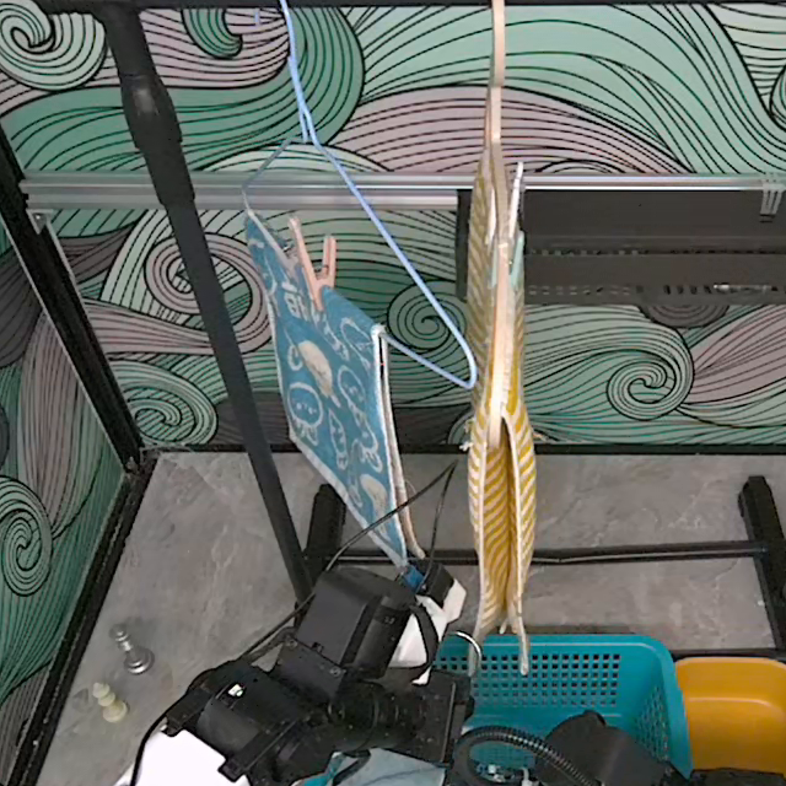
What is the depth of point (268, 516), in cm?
89.6
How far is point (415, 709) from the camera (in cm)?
66.0
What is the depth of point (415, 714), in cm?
66.0
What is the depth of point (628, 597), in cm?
108.2
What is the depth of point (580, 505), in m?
1.179
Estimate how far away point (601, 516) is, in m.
1.166
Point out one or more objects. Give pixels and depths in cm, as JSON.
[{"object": "silver chess pawn", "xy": [139, 661], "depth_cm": 100.4}]
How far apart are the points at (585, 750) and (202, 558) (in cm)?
69.6
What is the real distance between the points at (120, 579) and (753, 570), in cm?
78.4
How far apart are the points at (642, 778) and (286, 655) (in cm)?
24.7
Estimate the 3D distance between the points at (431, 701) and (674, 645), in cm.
44.4
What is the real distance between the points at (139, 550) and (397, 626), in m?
0.664
